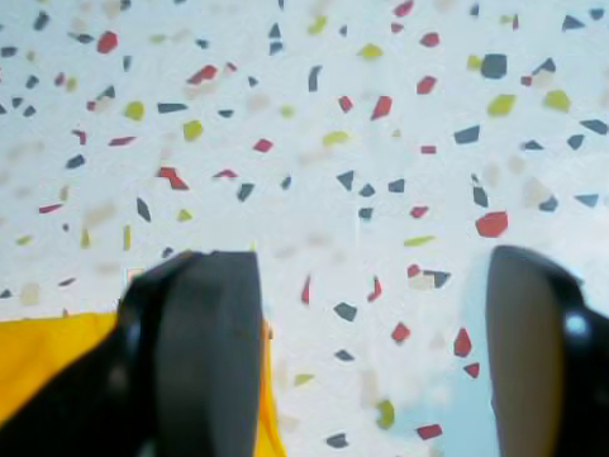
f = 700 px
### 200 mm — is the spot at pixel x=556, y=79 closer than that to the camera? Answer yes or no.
no

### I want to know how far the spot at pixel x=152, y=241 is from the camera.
about 355 mm

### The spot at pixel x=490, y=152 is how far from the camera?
about 329 mm

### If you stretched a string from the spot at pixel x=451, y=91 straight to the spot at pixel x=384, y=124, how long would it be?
about 37 mm

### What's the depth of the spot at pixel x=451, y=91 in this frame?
about 346 mm

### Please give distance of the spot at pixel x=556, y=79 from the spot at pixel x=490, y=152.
about 50 mm

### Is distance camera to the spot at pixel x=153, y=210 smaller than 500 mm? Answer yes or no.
yes

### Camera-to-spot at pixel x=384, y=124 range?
about 348 mm

